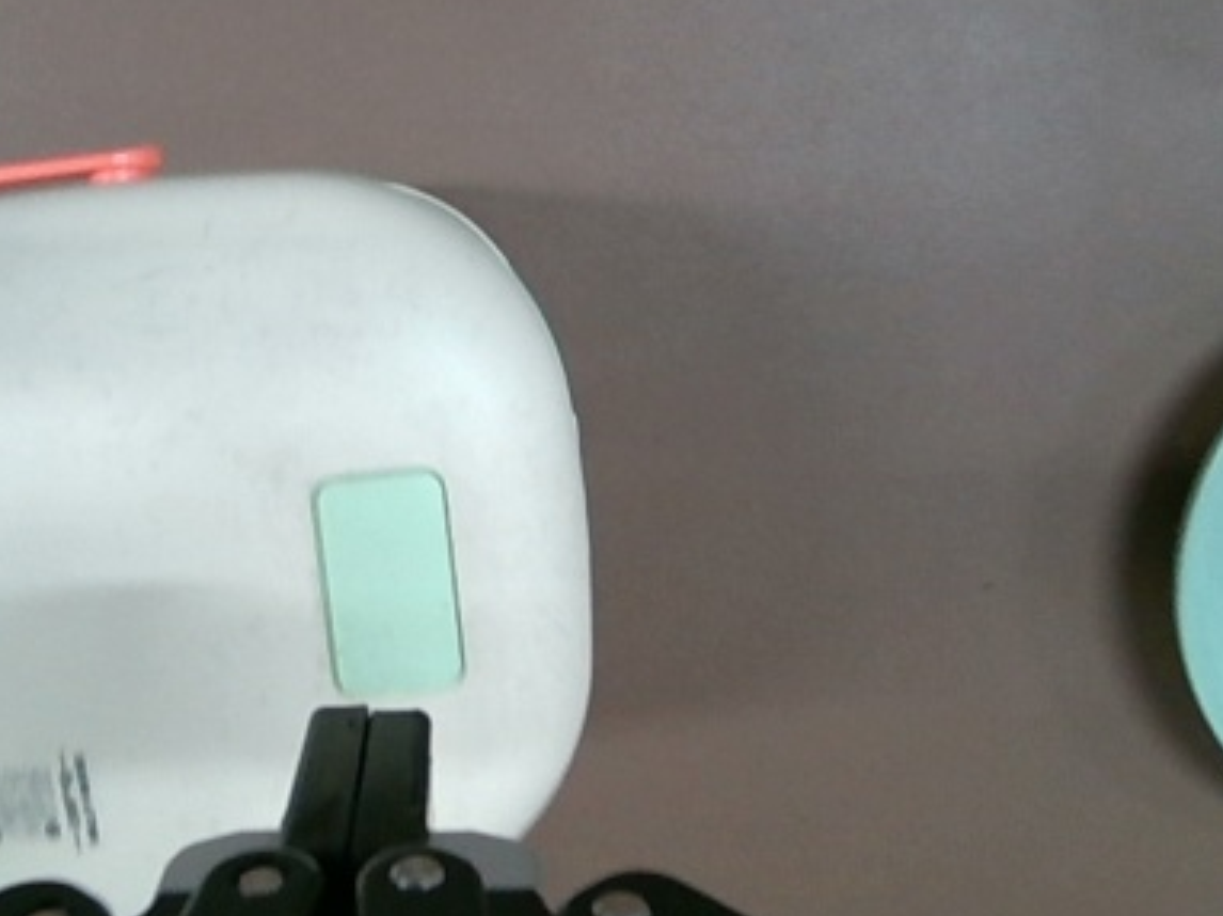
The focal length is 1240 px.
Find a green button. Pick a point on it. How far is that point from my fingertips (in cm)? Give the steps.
Where the fingertips would meet: at (381, 746), depth ~ 15.5 cm
Green button: at (385, 584), depth ~ 23.9 cm
Forward = object depth - fingertip depth = 23.9 - 15.5 = 8.4 cm
Right of the fingertips ~ -0.4 cm
Down from the fingertips ~ -0.3 cm
Total distance = sqrt(forward**2 + right**2 + down**2) = sqrt(8.4**2 + (-0.4)**2 + (-0.3)**2) = 8.4 cm
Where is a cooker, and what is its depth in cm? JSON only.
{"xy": [126, 514], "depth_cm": 23.7}
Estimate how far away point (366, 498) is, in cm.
23.7
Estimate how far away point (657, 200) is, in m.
0.41
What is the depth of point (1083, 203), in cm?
40.5
